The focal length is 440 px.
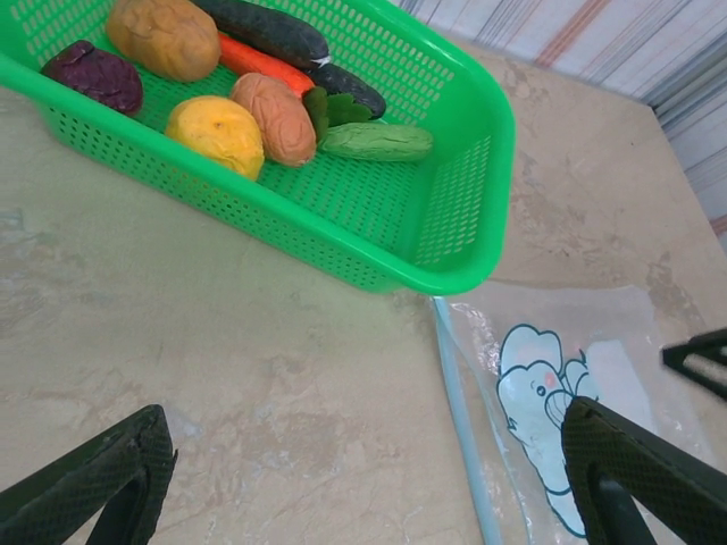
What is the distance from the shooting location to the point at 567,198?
0.56m

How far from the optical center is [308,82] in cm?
40.0

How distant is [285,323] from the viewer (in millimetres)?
337

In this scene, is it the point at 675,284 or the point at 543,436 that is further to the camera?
the point at 675,284

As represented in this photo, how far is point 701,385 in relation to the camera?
294 millimetres

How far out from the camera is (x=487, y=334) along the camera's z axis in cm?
41.6

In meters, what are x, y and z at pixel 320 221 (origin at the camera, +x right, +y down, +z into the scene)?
(-0.023, -0.029, 0.273)

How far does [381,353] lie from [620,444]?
29.0cm

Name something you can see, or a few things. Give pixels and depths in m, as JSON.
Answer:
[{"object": "green basket", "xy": [501, 172], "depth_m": 0.367}]

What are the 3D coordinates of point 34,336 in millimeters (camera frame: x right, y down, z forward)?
(-198, 41, 267)

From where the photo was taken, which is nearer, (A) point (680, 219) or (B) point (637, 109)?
(A) point (680, 219)

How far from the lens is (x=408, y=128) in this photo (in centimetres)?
43.5

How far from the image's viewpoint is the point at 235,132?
306 millimetres

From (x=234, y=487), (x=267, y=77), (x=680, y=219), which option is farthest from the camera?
(x=680, y=219)

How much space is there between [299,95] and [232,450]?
0.970 ft

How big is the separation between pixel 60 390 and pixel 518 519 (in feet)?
1.12

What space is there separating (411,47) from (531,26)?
1.196 ft

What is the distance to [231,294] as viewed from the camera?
12.96 inches
